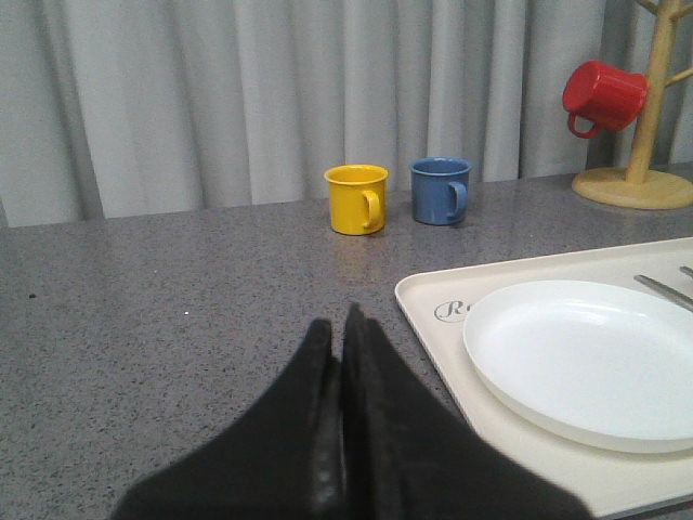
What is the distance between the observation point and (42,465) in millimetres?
327

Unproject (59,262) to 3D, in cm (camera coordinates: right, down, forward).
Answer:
(-32.6, 3.0, 60.4)

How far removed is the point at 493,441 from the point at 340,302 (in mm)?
203

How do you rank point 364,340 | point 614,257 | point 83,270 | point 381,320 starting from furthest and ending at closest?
point 83,270, point 614,257, point 381,320, point 364,340

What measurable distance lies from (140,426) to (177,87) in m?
0.466

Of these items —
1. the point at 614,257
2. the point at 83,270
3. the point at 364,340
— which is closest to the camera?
the point at 364,340

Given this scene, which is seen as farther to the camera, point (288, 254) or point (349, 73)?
point (349, 73)

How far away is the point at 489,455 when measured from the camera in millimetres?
68

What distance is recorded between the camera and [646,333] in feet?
1.366

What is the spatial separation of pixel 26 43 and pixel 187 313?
40.8 cm

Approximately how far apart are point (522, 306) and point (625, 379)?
10.1cm

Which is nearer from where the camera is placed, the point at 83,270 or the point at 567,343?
the point at 567,343

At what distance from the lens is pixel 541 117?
804 millimetres

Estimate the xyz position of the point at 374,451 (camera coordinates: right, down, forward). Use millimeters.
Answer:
(4, 30, 75)

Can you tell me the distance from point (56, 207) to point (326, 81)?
398 millimetres

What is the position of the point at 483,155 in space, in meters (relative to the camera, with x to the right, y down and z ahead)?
(0.208, -0.123, 0.813)

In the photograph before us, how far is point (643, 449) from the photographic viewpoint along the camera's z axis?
0.305 m

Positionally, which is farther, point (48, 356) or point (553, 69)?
point (553, 69)

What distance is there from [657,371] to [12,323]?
53.3cm

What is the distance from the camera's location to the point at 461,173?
63.2 centimetres

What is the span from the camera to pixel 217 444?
2.71 inches

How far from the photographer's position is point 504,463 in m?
0.066

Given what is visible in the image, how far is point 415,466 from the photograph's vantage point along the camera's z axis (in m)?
0.064
